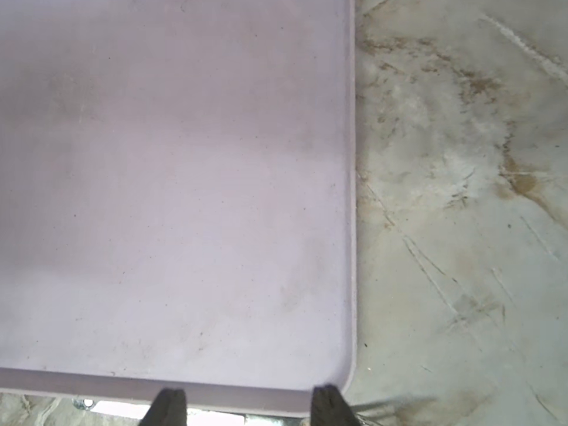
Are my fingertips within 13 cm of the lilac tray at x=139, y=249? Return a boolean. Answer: False
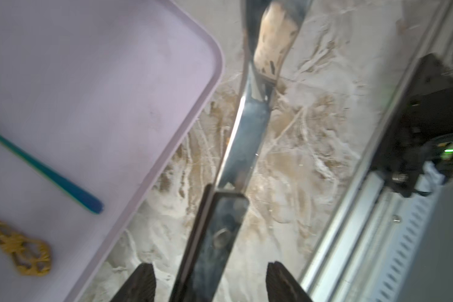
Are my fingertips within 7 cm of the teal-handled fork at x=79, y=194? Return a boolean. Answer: False
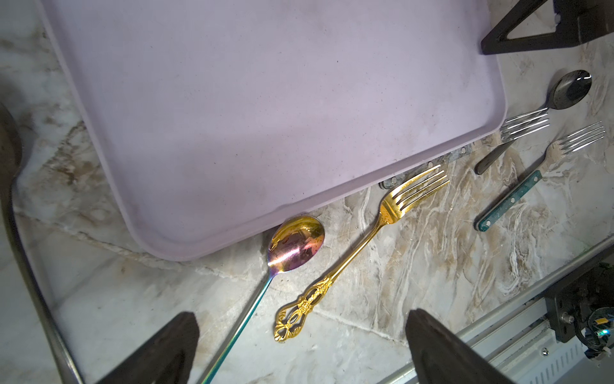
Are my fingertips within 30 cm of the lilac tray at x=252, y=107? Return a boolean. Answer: True
